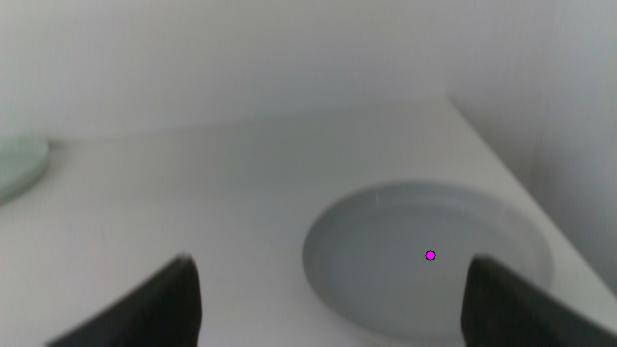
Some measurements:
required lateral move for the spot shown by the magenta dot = right
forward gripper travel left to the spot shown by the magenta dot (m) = 0.215
